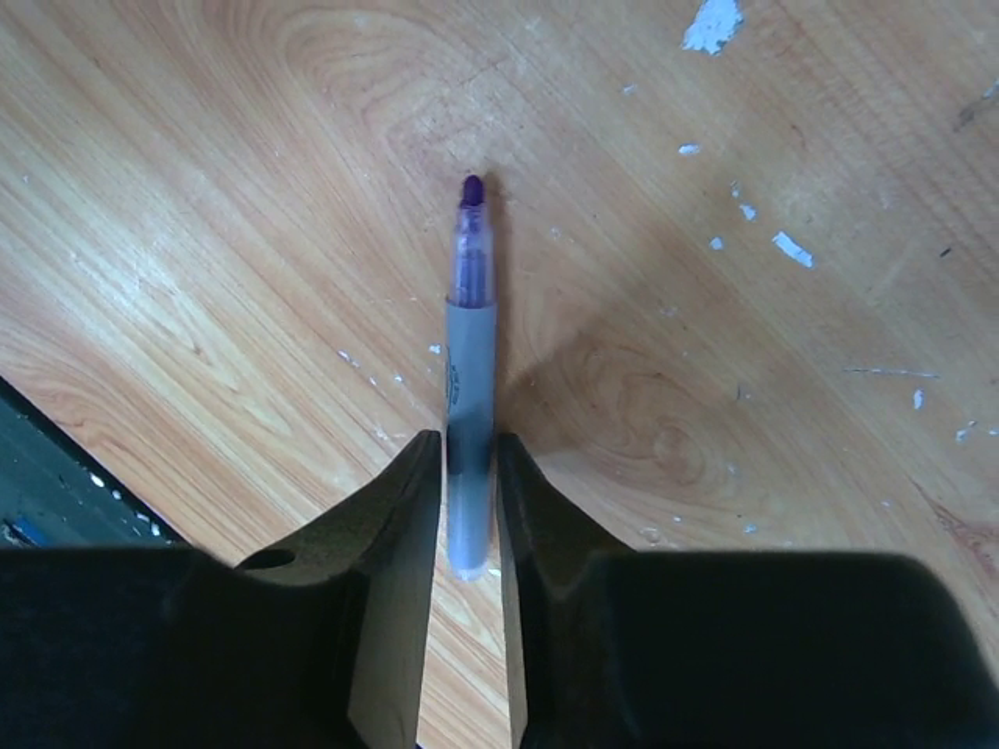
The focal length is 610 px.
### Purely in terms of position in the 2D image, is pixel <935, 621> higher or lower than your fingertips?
Pixel <935, 621> is lower in the 2D image.

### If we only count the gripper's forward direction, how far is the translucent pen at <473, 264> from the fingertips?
It's 1.8cm.

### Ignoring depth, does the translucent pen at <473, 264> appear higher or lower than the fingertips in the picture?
The translucent pen at <473, 264> is higher in the picture.

